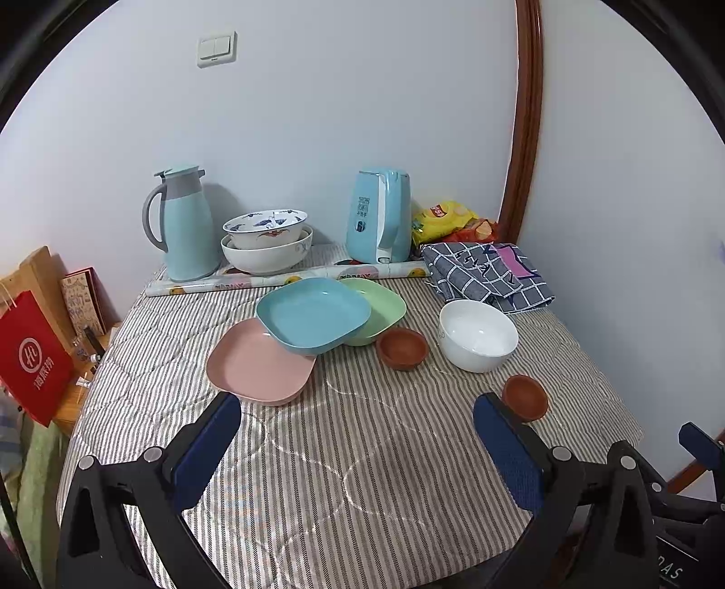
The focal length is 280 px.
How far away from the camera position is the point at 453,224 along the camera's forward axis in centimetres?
61.4

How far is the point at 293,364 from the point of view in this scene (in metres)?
0.36

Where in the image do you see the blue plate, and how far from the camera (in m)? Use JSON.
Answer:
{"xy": [313, 315], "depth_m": 0.402}

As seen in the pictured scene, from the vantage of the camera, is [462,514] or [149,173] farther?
[149,173]

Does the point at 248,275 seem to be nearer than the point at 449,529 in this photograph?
No

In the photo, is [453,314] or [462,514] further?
[453,314]

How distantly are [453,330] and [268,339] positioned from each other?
278 millimetres

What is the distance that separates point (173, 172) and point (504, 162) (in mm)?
843

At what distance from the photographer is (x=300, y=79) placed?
445 mm

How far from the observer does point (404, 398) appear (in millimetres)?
336

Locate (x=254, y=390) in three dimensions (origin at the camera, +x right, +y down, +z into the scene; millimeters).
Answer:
(-132, 96, 329)

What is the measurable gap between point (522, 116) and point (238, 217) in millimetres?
808

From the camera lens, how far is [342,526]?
0.21 metres

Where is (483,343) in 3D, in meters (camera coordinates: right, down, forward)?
(0.194, 0.044, 0.399)

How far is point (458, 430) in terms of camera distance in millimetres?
297

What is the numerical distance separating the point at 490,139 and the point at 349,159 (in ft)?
1.34

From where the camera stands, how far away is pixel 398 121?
0.55m

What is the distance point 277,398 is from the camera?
30.2 cm
